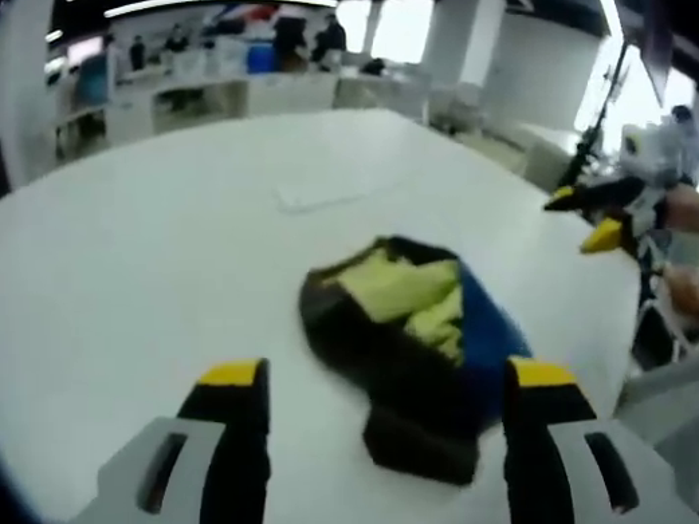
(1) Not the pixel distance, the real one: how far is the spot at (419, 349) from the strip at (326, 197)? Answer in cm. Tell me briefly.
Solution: About 34.8cm apart.
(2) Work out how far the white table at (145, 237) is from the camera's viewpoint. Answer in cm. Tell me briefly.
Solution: 37.2cm or so.
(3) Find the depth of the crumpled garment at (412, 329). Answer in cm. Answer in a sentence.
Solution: The crumpled garment at (412, 329) sits about 27.4cm away.
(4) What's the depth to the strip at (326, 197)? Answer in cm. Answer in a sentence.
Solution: Its depth is about 51.8cm.
